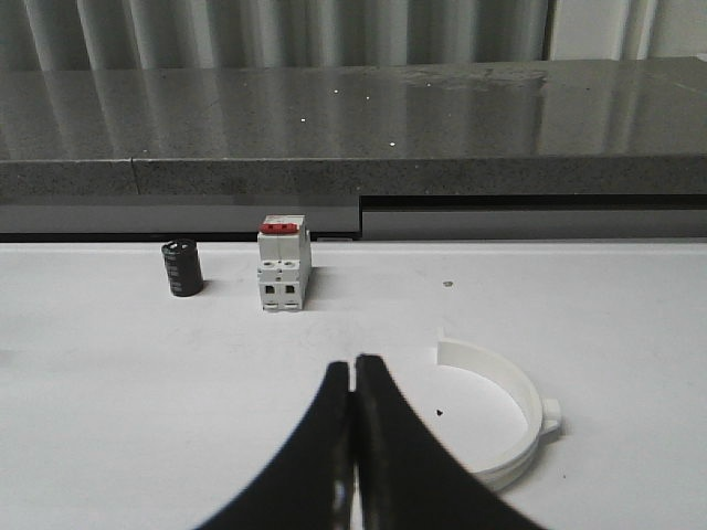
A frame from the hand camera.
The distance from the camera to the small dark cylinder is 48 cm.
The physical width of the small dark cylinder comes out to 3 cm.
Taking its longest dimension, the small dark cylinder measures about 5 cm.
